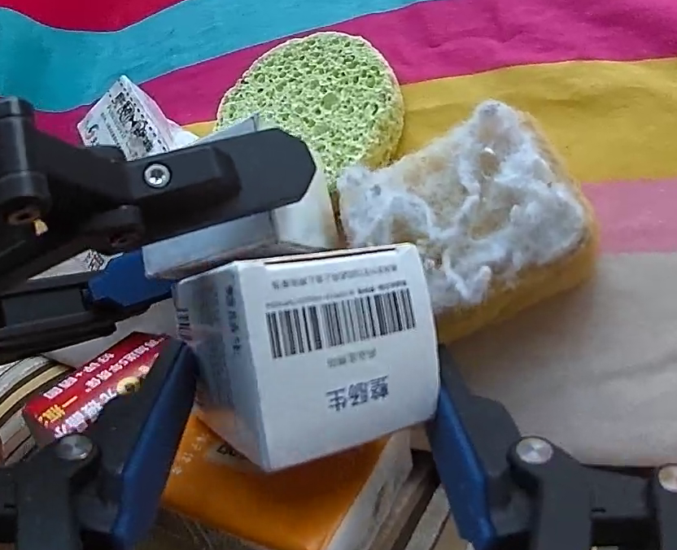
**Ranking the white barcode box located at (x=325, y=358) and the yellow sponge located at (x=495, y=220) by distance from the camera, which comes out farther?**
The yellow sponge

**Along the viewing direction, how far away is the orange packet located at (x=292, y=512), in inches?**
4.2 inches

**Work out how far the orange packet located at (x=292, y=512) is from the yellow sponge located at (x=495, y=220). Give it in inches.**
3.3 inches

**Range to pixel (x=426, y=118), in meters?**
0.167 meters

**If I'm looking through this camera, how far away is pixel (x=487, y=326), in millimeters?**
140 millimeters

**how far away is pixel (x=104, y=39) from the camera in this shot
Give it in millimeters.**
296 millimeters

